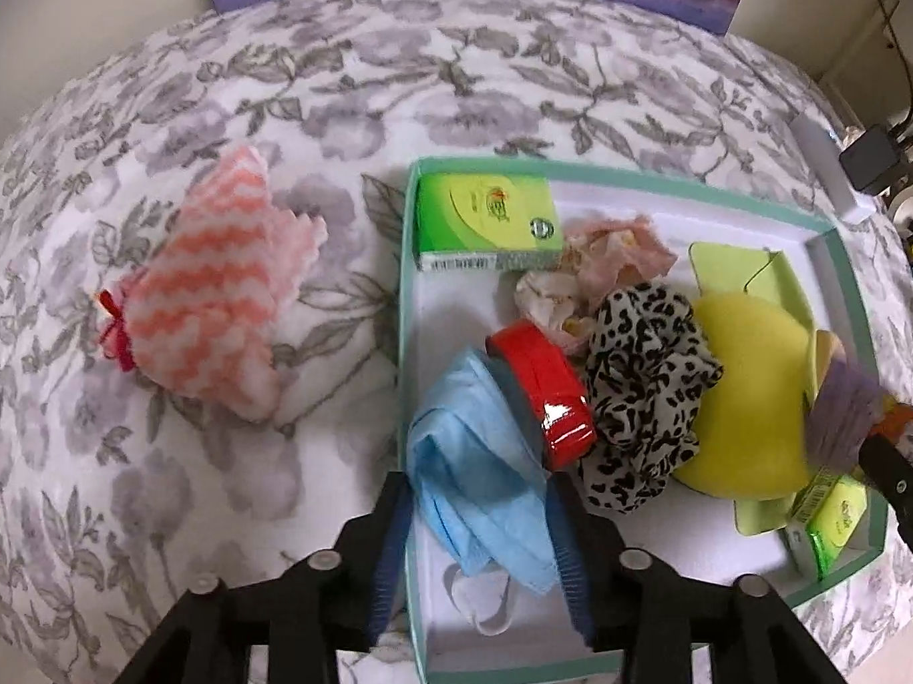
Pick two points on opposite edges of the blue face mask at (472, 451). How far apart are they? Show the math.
Real size ≈ 7.5 cm
Edges: (457, 357), (491, 560)
Apparent size = sqrt((491 - 457)^2 + (560 - 357)^2) = 206 px
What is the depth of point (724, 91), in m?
0.26
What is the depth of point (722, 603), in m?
0.06
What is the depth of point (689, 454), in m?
0.15
